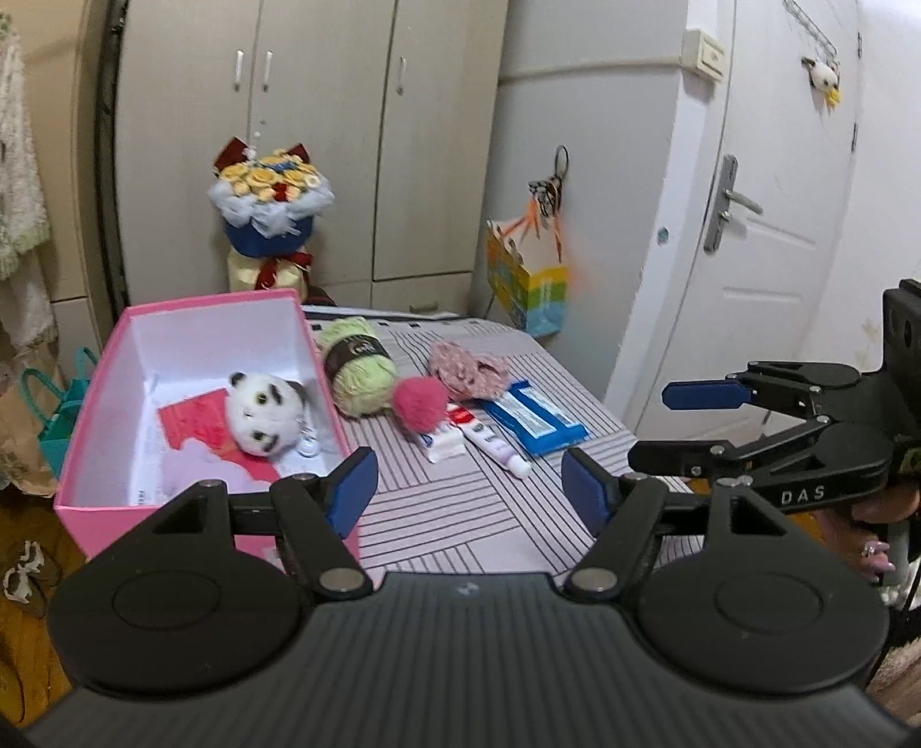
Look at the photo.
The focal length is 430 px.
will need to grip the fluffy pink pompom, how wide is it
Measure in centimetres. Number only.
5.4
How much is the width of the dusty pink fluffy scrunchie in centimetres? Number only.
5.7
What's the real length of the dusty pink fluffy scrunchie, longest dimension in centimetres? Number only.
9.7
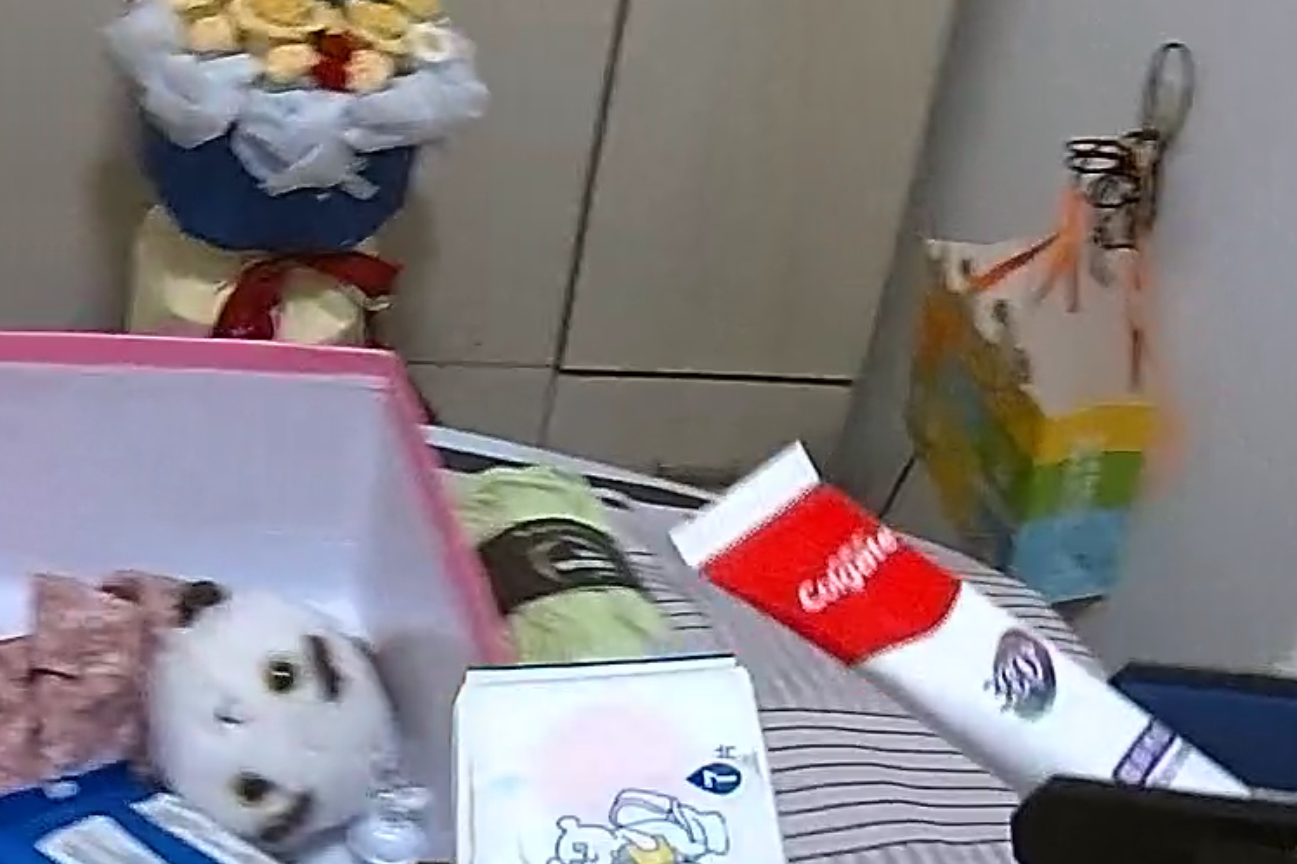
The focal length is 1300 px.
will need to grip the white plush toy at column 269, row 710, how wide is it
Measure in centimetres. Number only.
7.4
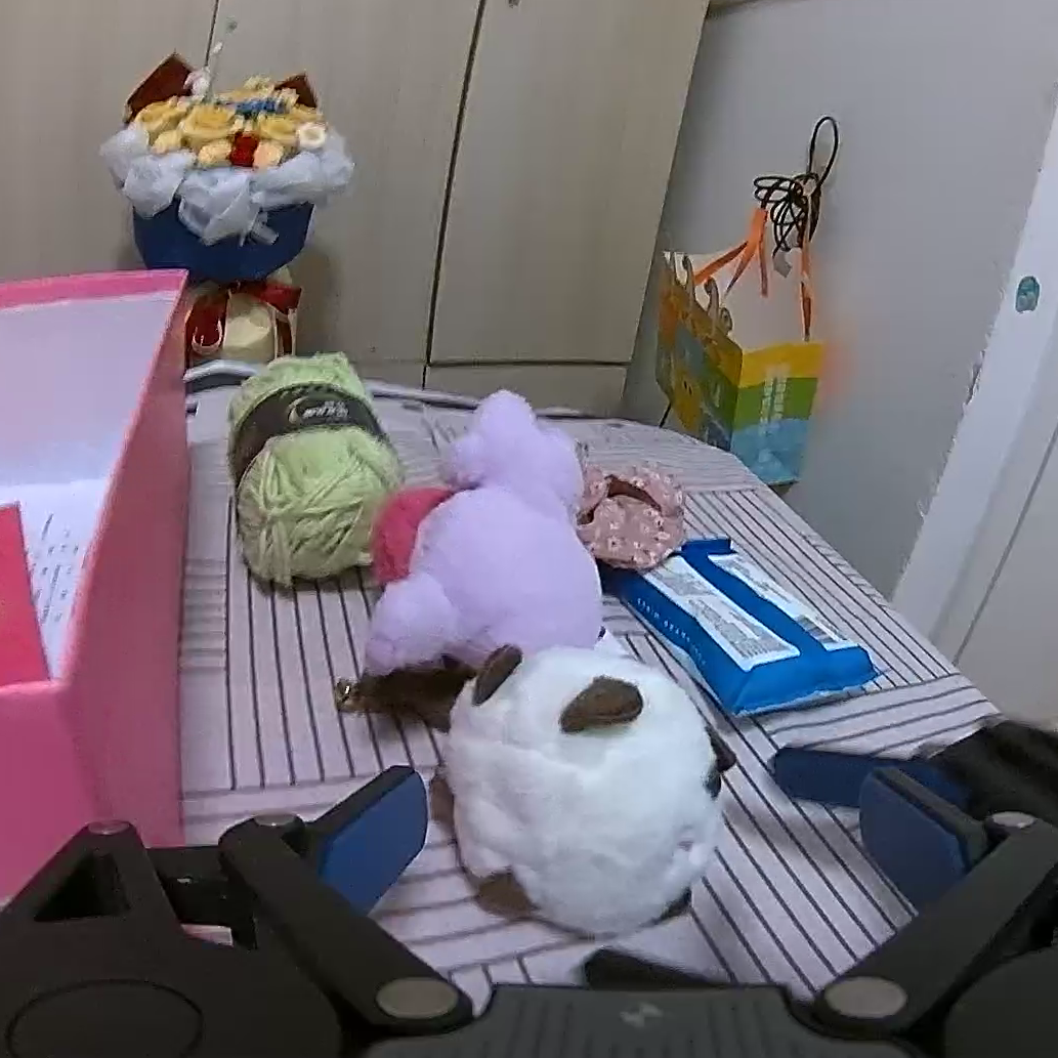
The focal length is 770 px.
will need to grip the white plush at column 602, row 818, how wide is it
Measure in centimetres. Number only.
7.5
